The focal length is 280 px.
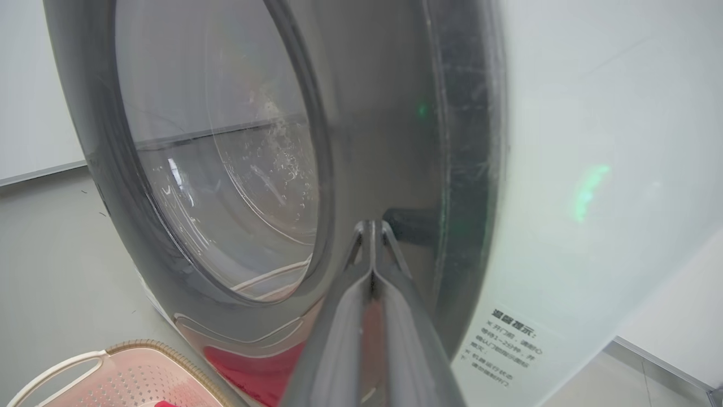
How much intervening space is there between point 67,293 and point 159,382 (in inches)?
15.27

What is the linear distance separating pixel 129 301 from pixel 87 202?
1.518 ft

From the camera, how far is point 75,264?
63.0cm

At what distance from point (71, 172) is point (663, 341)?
177.6 cm

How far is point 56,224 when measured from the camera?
72.1cm

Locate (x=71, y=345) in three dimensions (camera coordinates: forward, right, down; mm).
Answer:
(482, -524, 222)

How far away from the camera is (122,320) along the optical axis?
54.5 cm

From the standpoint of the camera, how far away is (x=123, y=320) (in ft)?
1.790

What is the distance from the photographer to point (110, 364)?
337mm

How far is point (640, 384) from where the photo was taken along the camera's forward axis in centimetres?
64.4

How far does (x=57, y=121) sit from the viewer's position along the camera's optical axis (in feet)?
2.399

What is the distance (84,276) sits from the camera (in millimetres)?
608

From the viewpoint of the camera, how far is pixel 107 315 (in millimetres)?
546

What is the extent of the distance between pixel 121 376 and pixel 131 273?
375mm

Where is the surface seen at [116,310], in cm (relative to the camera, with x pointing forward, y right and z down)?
(56.0, -50.2, 17.8)

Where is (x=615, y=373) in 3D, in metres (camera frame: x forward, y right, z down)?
(0.662, 0.635, 0.374)

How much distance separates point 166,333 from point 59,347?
0.174 metres
